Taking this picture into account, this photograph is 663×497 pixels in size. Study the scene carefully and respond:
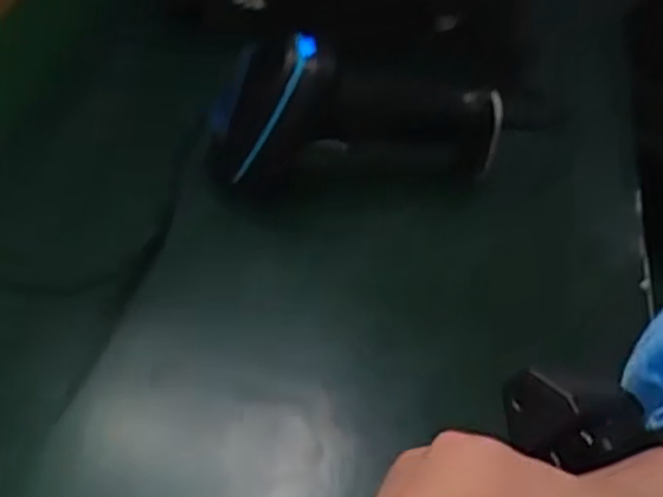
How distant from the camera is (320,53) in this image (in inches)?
19.86

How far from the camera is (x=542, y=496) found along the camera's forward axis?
10.42 inches

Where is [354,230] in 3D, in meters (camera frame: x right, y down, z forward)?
(0.014, -0.011, 0.539)

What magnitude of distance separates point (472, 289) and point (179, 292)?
0.649 ft

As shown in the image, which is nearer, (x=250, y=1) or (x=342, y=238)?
(x=342, y=238)

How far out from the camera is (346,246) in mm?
539

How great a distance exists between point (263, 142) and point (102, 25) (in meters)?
0.188

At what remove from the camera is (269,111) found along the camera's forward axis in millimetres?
495

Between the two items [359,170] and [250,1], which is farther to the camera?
[250,1]

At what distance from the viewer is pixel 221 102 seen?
0.515 metres

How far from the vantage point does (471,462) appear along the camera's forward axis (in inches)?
10.41

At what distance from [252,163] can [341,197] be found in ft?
0.191

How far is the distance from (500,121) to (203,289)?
0.678 feet

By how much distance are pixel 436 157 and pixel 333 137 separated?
65 millimetres

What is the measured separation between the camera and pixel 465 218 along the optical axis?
56.6 cm

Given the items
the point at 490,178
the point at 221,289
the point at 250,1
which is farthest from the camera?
the point at 250,1

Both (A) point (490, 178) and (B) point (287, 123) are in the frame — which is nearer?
(B) point (287, 123)

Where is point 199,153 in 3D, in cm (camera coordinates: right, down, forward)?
(-7.8, -5.6, 52.4)

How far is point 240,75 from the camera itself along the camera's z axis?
51.0 cm

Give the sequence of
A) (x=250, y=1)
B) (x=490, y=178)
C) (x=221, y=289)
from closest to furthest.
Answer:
(x=221, y=289) → (x=490, y=178) → (x=250, y=1)

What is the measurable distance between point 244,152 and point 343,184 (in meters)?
0.065

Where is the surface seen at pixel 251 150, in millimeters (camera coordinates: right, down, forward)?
(-46, -56, 510)

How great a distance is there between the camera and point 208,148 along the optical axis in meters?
0.520
